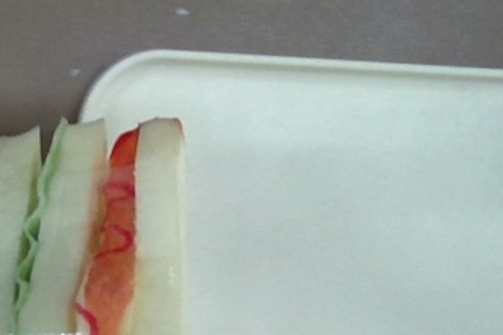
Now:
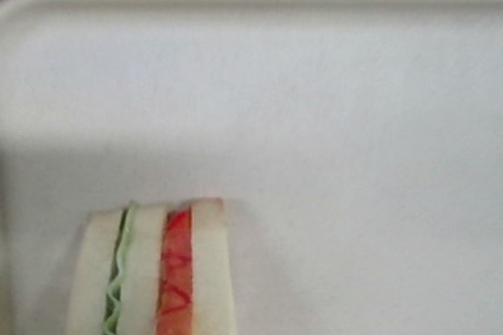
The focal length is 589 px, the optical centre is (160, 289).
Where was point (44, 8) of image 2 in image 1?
[151, 62]
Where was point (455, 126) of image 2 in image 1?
[449, 164]
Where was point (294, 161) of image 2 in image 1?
[330, 185]
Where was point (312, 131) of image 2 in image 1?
[345, 163]
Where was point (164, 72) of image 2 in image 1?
[238, 114]
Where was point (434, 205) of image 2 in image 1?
[430, 221]
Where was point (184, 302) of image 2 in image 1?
moved
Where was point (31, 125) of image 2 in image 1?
hidden
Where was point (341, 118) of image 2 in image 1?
[367, 155]
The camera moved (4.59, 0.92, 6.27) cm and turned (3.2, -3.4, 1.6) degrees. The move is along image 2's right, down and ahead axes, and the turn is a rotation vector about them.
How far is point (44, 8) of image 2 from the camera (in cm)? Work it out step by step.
Same point in image 1: (151, 62)
Lens distortion: small
Without the rotation = (151, 62) rotated by (-3.2, 3.4, -1.6) degrees = (180, 99)
Shift in x = 180 - 44 = 136 px
Pixels from centre = 180 - 160 = 20 px
Depth = (focal length * move right - pixels from centre * move ahead) / shift = (589 * 4.59 - 20 * 6.27) / 136 = (2703.51 - 125.4) / 136 = 2578.11 / 136 = 19.0 cm
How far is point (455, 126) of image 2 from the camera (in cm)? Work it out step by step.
Same point in image 1: (449, 164)
Lens distortion: small
Without the rotation = (449, 164) rotated by (-3.2, 3.4, -1.6) degrees = (487, 186)
Shift in y = 186 - 126 = 60 px
Pixels from centre = 186 - 289 = -103 px
Depth = (focal length * move down - pixels from centre * move ahead) / shift = (589 * 0.92 - (-103) * 6.27) / 60 = (541.88 - (-645.81)) / 60 = 1187.69 / 60 = 19.8 cm
